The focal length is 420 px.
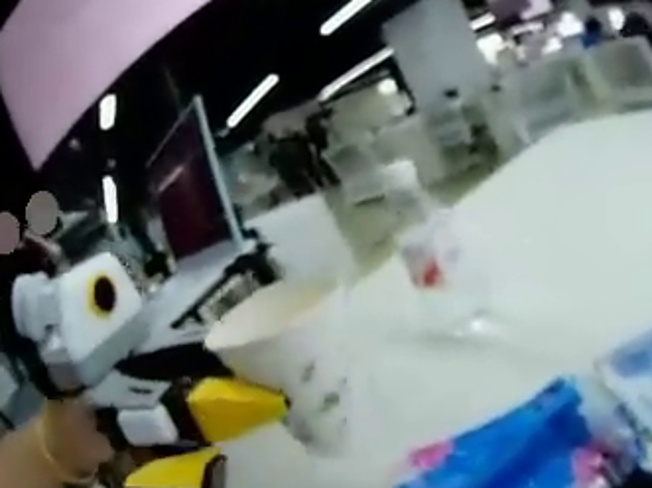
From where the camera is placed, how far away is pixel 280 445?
393 millimetres

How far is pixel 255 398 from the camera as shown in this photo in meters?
0.182

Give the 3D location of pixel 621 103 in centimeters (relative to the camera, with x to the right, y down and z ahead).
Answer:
(159.5, -86.6, 184.6)

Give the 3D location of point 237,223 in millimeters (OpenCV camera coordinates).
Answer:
(-135, -32, 620)

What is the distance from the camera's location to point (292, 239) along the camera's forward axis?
2.032 m

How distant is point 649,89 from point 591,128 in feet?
4.611

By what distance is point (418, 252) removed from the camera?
14.23 inches

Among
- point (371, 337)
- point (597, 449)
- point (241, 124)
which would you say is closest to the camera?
point (597, 449)

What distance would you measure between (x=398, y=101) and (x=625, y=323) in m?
5.331

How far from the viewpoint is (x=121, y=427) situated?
0.193 m

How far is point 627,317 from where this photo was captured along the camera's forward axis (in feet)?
0.886

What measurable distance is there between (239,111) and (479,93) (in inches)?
134.59

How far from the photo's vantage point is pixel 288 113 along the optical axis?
5501 millimetres

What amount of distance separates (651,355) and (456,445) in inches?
5.94

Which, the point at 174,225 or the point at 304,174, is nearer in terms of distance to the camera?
the point at 174,225

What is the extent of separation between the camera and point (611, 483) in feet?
0.511

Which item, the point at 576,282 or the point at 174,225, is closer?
the point at 576,282
